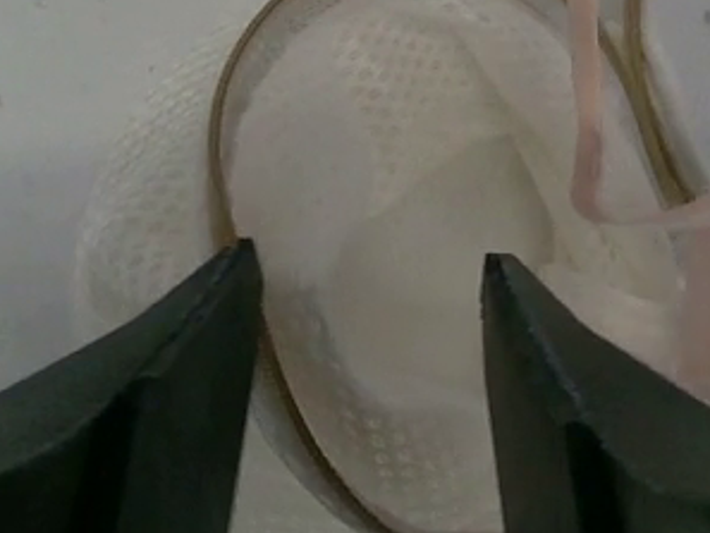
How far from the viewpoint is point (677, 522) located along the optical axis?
44 millimetres

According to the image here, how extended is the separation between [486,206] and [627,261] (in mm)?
41

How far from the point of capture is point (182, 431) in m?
0.10

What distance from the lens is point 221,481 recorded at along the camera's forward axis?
4.71 inches

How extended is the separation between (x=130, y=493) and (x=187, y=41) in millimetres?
167

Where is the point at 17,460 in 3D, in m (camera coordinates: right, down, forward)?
(-0.024, 0.013, 0.069)

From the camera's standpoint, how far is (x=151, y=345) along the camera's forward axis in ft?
0.34

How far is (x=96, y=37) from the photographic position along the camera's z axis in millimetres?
219

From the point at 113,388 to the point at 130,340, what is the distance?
0.01 meters

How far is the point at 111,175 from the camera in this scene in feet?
0.74

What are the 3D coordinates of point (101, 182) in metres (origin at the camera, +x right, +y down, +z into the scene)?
(-0.060, -0.020, 0.226)

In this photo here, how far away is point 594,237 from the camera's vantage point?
0.25m

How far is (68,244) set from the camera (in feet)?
0.74

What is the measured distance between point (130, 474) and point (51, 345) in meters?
0.16

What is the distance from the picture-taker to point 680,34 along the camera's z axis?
0.30 m

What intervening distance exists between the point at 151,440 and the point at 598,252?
7.26 inches

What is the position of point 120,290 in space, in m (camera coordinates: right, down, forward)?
(-0.055, 0.005, 0.226)
